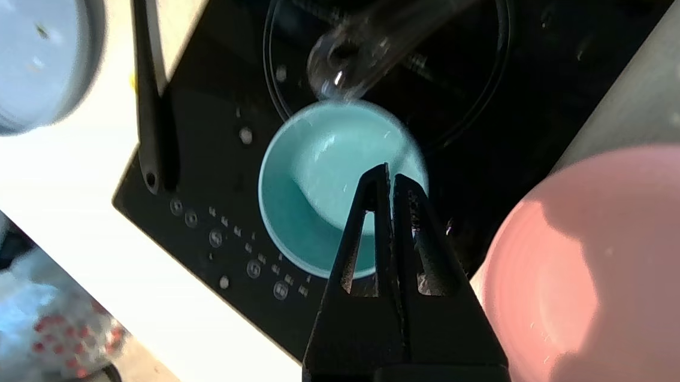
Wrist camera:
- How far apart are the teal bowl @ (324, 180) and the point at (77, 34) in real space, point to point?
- 250 mm.
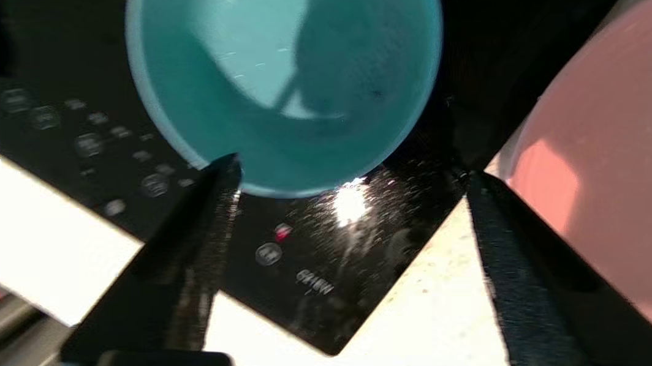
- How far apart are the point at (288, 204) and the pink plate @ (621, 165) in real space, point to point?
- 152 mm.
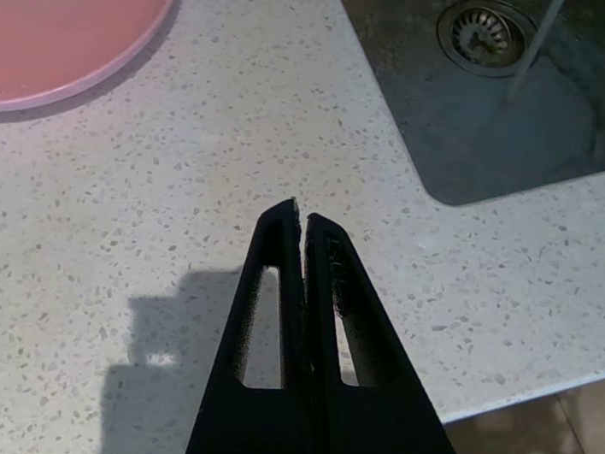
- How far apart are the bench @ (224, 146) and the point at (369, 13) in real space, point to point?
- 426 mm.
